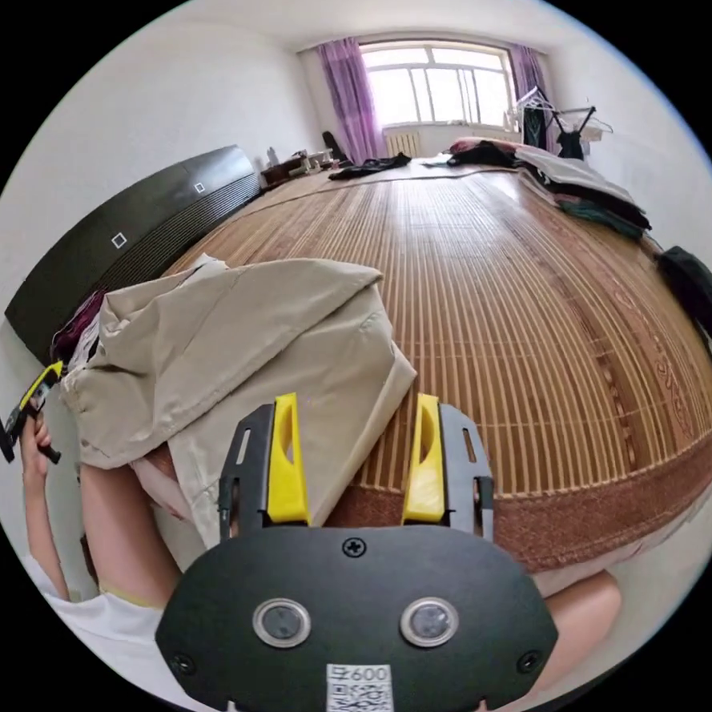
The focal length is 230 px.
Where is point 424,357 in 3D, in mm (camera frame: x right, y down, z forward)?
(81, 1, 260)

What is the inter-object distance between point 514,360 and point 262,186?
9.696 feet

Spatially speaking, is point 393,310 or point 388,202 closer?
point 393,310

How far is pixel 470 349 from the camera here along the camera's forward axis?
9.92 inches

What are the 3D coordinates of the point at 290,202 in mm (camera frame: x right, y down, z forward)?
(-341, -805, 1011)

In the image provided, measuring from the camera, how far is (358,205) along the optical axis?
0.691 metres

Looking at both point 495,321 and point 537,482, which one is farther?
point 495,321

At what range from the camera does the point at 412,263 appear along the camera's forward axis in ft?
1.295

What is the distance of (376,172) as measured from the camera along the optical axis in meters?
1.134

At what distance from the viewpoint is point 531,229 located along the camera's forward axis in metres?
0.392

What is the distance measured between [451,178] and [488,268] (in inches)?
32.08

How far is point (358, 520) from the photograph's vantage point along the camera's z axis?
164mm

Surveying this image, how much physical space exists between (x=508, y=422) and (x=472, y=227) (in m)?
0.471

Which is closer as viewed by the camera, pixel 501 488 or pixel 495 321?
pixel 501 488

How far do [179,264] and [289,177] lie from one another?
1916 mm

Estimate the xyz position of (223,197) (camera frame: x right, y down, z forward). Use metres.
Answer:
(-1.205, -1.461, 1.579)

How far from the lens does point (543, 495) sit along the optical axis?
0.437 ft

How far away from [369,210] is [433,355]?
593mm

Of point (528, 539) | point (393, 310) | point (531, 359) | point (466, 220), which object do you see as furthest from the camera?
point (466, 220)

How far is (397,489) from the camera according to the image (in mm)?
175

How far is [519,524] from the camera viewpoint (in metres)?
0.126

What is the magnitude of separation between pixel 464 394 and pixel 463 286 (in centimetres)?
19.7

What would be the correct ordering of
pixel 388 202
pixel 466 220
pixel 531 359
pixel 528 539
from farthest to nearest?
pixel 388 202 → pixel 466 220 → pixel 531 359 → pixel 528 539
